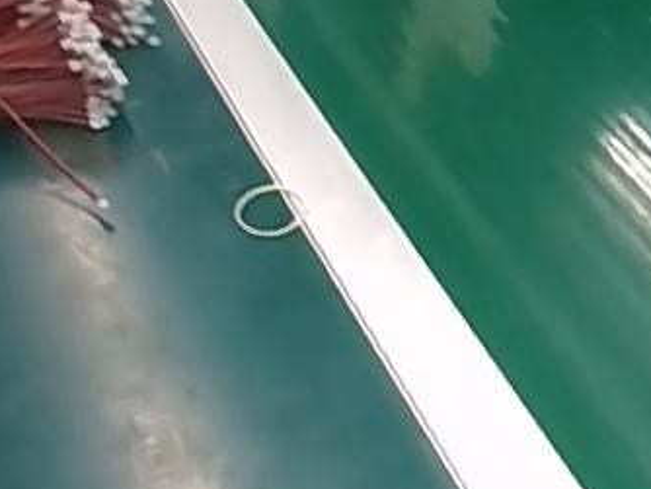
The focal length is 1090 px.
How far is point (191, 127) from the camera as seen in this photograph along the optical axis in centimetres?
55.1

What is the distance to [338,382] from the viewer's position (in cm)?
42.5

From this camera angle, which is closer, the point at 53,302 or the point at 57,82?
the point at 53,302

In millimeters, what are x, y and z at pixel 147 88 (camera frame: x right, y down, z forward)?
(-91, -80, 568)

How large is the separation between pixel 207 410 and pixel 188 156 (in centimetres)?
15.6

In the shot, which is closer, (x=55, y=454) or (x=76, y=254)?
(x=55, y=454)

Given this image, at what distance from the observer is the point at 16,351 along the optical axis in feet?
1.489

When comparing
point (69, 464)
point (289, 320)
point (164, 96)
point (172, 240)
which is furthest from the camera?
point (164, 96)

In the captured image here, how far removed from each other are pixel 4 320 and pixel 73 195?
7.7 centimetres

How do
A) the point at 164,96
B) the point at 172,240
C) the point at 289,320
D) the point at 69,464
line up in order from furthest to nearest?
1. the point at 164,96
2. the point at 172,240
3. the point at 289,320
4. the point at 69,464

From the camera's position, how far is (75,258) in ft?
1.604

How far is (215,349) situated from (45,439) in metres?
0.073

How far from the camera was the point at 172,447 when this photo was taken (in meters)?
0.418

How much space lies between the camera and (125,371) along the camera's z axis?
446mm

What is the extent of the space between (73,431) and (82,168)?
15.8cm

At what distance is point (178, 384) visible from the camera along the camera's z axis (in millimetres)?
439

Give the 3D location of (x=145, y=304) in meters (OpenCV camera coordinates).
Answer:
(-0.076, 0.026, 0.470)

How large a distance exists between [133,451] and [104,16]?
265mm

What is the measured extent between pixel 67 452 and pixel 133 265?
0.325ft

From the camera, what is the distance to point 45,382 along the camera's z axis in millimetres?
442

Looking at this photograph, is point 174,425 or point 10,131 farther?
point 10,131

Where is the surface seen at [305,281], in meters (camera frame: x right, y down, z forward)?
(-0.009, 0.016, 0.470)

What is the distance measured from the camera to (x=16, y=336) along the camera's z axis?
1.510 feet
